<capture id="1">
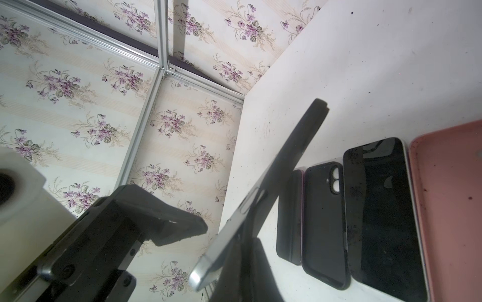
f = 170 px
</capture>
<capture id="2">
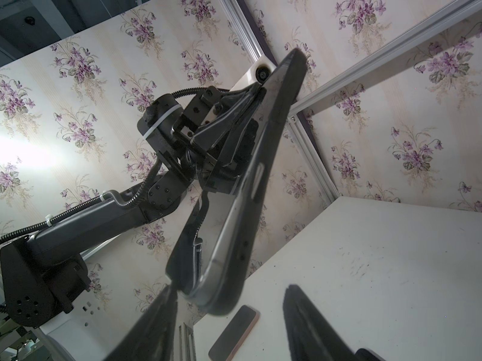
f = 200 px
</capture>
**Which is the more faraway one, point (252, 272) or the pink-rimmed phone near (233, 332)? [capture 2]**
point (252, 272)

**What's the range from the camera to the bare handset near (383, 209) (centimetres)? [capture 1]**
18.1

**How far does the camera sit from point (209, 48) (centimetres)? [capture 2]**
73.8

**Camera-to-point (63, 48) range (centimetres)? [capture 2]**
58.8

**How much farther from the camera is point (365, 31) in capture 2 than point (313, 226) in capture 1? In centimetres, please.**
25.9

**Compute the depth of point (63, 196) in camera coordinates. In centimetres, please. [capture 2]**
59.6

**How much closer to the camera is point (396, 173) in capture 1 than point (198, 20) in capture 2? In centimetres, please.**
54.6

